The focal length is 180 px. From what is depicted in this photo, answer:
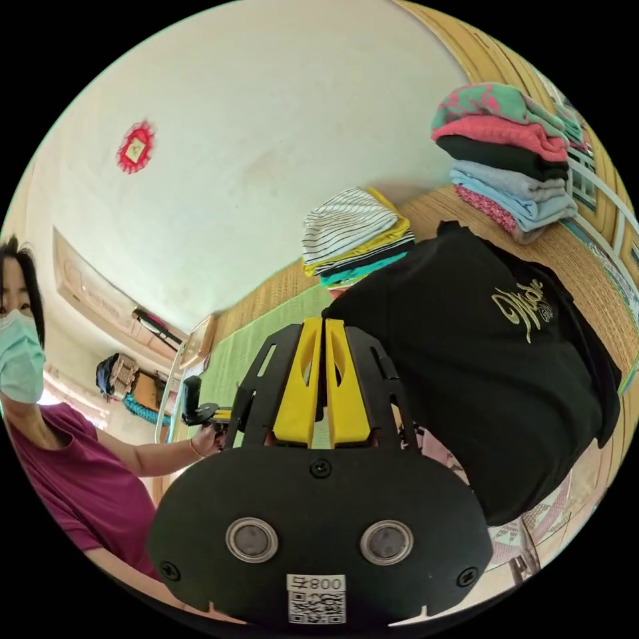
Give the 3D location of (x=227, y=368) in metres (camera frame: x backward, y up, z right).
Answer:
(-0.960, -0.252, -0.539)

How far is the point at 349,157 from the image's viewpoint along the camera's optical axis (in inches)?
26.73

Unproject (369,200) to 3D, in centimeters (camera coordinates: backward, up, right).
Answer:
(-63.5, 49.3, 18.6)

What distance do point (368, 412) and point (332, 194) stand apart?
1.037 metres

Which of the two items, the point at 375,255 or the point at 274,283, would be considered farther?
the point at 274,283

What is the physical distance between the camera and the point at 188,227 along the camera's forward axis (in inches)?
33.27

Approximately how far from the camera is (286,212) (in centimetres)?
88.5

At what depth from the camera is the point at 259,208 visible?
849 millimetres

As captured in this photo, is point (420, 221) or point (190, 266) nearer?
point (420, 221)

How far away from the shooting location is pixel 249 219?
0.890 metres

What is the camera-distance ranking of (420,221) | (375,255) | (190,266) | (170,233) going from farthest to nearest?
(190,266)
(170,233)
(420,221)
(375,255)

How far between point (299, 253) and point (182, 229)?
0.765m

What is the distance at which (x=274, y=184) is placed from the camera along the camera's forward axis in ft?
2.509

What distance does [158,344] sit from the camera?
5.968 feet

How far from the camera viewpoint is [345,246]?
0.561 metres

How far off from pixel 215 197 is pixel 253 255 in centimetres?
42.0

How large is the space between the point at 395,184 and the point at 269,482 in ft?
3.756

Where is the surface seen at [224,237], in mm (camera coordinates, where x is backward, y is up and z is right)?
(-945, 515, -583)

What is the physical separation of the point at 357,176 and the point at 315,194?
0.789 ft

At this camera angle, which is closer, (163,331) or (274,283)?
(274,283)

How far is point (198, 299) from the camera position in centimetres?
126.9

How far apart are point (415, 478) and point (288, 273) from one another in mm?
1127

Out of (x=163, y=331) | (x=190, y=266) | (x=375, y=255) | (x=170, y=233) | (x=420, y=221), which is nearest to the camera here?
(x=375, y=255)
